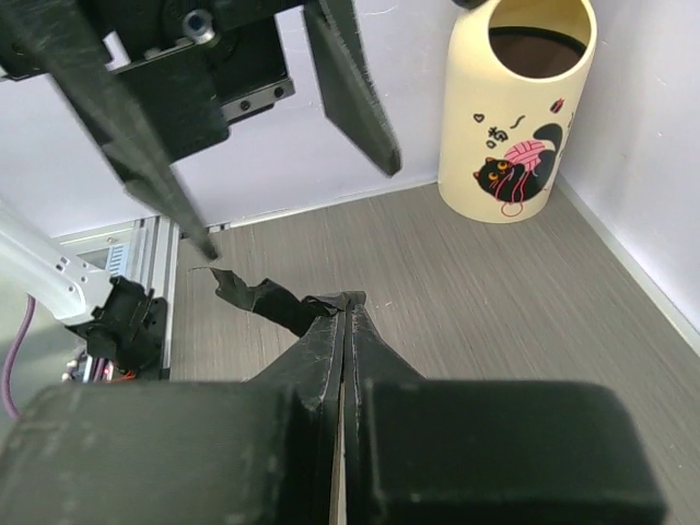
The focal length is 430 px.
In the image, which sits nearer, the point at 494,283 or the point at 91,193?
the point at 494,283

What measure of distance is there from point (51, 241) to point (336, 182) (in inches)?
19.45

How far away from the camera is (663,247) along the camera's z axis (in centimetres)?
62.1

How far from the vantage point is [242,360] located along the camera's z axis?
0.614 meters

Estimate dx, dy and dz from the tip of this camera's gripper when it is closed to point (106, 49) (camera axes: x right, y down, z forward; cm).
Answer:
(-9.2, -10.0, 1.5)

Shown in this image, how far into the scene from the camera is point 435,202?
0.786m

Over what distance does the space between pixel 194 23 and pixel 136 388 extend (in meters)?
0.210

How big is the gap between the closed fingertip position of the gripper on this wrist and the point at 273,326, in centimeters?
51.6

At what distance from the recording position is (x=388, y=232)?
2.460ft

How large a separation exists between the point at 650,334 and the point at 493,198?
11.56 inches

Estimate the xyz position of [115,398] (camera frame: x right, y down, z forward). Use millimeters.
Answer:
(-19, 11, 34)

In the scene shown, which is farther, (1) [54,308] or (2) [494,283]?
(2) [494,283]

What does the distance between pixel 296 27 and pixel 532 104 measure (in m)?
0.355

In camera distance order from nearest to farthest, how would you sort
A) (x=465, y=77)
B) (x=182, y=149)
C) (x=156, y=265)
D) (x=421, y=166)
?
(x=182, y=149) < (x=465, y=77) < (x=156, y=265) < (x=421, y=166)

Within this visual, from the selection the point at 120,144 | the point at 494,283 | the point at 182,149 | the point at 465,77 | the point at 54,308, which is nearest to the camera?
the point at 120,144

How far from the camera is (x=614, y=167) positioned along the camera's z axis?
2.234 feet

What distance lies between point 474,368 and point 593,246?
303mm

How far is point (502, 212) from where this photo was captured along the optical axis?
71.9 centimetres

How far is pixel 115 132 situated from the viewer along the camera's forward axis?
0.535ft

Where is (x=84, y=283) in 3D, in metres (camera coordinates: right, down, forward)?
(-0.310, 0.025, 0.493)

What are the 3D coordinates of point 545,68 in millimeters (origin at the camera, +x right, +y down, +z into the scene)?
(293, -293, 642)

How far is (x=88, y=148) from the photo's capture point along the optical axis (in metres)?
0.695

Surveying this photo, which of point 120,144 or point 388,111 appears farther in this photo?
point 388,111

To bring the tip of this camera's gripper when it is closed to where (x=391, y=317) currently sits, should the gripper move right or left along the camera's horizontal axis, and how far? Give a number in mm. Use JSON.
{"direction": "right", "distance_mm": 61}

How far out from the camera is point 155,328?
0.641 m

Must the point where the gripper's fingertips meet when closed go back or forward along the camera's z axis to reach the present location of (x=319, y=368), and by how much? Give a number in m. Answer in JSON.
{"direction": "back", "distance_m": 0.062}

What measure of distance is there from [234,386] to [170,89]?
202 millimetres
